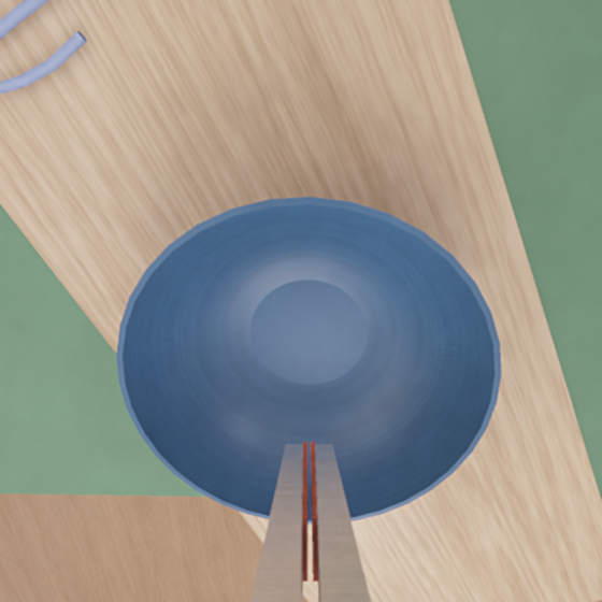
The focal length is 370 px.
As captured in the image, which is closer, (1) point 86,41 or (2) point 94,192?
(1) point 86,41

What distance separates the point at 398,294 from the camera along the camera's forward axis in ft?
0.707

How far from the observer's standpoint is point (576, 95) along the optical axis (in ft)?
0.612

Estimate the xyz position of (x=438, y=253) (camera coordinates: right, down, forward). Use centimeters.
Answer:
(5.7, -2.0, 15.5)

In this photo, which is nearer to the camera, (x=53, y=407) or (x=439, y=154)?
(x=439, y=154)

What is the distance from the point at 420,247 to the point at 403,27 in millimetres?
108

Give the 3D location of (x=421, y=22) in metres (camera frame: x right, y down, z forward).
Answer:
(0.058, -0.133, 0.178)

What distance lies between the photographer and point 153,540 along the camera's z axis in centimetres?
145.5

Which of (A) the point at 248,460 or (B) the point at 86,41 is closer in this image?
(B) the point at 86,41

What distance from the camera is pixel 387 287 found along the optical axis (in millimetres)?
217

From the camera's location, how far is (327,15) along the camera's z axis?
0.587 ft

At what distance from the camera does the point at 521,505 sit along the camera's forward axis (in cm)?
29.0

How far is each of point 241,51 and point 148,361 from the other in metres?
0.168

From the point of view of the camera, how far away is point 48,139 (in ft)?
0.679

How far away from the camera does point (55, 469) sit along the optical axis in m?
0.304

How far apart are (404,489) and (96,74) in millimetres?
280

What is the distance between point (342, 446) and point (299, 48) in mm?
231
